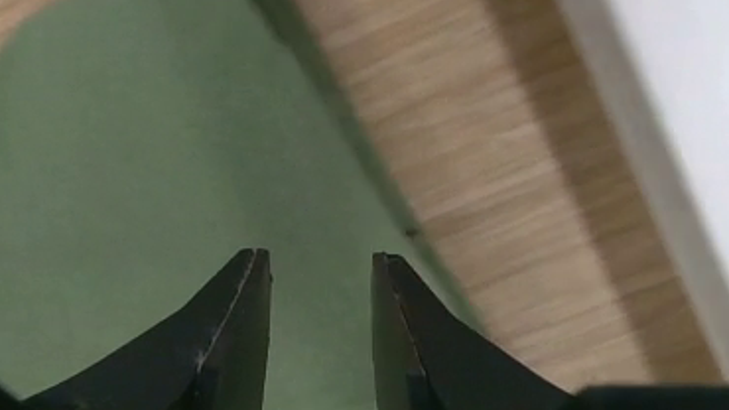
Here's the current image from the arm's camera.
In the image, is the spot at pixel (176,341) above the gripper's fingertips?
no

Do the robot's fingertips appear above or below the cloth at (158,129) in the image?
below

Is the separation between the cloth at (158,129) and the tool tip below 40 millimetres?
no

